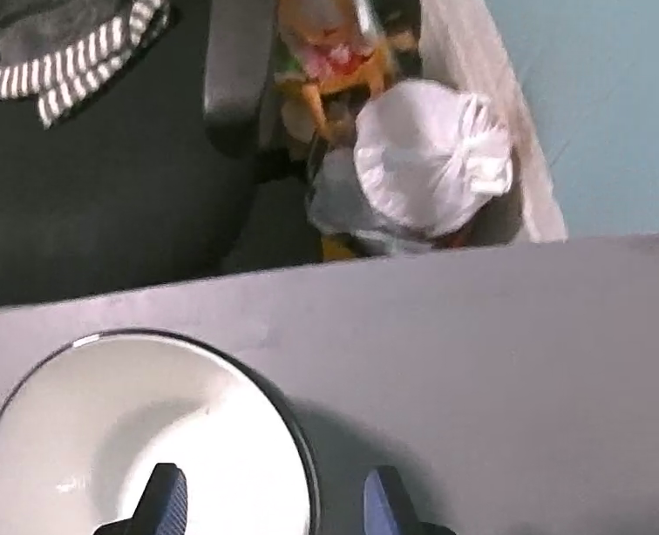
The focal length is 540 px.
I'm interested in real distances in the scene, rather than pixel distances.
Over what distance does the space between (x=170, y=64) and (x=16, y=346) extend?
40.5cm

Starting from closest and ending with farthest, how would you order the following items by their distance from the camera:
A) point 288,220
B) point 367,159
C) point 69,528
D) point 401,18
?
point 69,528 → point 367,159 → point 288,220 → point 401,18

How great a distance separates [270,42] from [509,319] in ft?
0.83

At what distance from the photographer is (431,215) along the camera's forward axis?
0.65 meters

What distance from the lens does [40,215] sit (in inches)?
20.20

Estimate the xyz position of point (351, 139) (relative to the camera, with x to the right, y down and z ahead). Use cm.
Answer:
(3.1, -17.2, 71.1)

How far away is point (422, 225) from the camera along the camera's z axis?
658 mm

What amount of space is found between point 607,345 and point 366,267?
0.12m

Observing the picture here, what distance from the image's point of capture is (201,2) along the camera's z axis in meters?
0.57

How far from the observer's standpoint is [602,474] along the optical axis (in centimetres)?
21.2

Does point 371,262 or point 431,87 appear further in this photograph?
point 431,87

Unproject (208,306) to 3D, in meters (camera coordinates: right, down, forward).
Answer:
(-0.056, 0.018, 0.246)

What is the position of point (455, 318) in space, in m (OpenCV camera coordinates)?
(0.057, 0.022, 0.237)

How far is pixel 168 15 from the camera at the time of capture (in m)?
0.55

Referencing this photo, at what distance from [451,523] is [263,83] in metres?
0.29

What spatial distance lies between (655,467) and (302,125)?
2.232 ft

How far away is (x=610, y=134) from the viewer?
0.40m

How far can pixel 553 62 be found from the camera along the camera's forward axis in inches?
18.90

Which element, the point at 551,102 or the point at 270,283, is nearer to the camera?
the point at 270,283

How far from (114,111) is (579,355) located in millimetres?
514

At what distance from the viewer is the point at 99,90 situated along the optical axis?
55.1cm

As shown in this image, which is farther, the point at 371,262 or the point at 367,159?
the point at 367,159

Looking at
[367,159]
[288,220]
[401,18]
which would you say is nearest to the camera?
[367,159]
